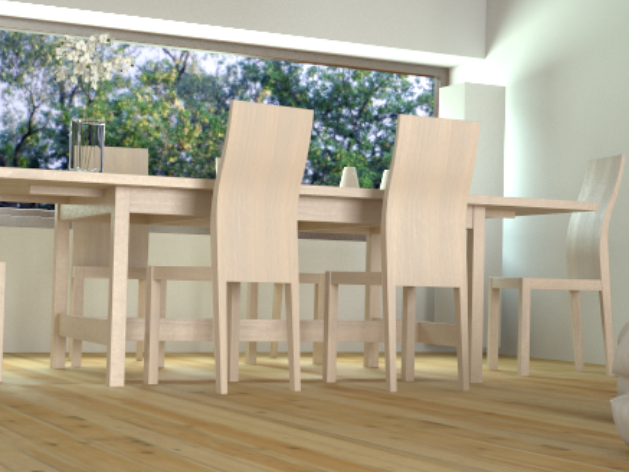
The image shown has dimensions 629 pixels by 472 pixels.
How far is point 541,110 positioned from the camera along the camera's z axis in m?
7.28

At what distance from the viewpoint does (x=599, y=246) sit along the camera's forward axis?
5.82 meters

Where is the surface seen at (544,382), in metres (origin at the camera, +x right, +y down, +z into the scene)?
(0.96, 0.61, 5.36)

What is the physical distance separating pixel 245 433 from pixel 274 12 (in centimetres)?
428

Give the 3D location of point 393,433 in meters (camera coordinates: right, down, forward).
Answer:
(0.21, 0.52, 3.34)

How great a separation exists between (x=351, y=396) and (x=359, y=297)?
9.68 feet

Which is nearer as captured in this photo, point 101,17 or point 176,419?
point 176,419

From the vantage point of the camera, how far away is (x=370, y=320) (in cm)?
602

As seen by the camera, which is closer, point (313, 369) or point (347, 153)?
point (313, 369)

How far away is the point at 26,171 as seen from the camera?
14.2ft

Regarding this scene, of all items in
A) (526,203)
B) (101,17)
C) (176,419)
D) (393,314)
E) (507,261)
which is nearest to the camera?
(176,419)

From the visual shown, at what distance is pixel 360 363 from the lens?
6301 mm

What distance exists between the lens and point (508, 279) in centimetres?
586

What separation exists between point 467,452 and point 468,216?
7.48 feet

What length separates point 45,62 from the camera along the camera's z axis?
6.99 metres

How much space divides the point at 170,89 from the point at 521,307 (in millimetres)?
2655

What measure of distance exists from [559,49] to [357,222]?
2677mm

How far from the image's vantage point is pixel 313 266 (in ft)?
23.8

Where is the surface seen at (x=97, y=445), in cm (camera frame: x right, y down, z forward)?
(-50, 49, 295)

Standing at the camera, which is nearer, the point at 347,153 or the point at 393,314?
the point at 393,314

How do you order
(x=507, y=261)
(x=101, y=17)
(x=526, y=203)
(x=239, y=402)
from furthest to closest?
(x=507, y=261) → (x=101, y=17) → (x=526, y=203) → (x=239, y=402)

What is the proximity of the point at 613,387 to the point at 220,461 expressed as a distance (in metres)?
2.78

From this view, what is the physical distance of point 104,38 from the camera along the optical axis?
4.93m
